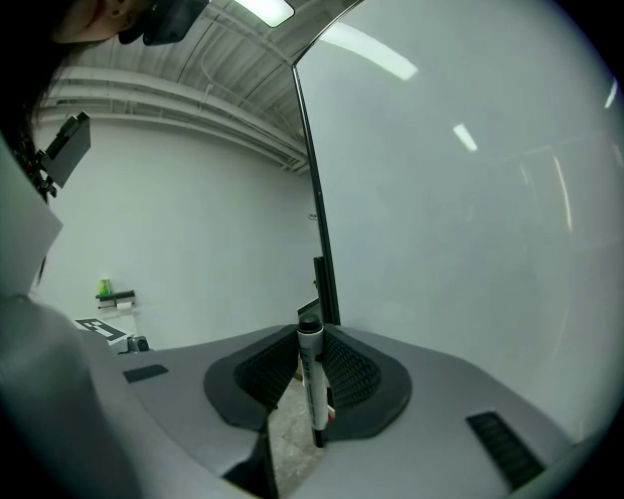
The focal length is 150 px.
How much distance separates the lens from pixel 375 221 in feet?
0.59

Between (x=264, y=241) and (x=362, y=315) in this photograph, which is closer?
(x=362, y=315)

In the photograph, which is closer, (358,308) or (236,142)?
(358,308)

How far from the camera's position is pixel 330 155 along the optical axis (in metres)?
0.23

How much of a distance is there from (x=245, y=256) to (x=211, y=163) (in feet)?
3.40

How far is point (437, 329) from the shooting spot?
0.421ft

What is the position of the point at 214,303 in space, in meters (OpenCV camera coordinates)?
(-0.855, 0.476, 1.159)

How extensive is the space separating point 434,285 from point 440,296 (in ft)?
0.04

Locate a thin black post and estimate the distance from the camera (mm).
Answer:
(327,265), 260 mm

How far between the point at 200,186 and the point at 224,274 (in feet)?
2.83

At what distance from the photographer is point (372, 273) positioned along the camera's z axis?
0.631 feet

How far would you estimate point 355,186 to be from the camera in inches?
7.78

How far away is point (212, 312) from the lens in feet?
3.70

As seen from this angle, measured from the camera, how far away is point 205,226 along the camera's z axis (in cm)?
119.3

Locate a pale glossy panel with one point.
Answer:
[470, 194]

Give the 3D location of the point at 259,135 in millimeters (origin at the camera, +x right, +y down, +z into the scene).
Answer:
(-596, -1298, 1426)

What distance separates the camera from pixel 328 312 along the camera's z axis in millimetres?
264

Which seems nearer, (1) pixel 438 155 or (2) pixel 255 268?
(1) pixel 438 155

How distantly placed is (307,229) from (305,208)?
0.36 m
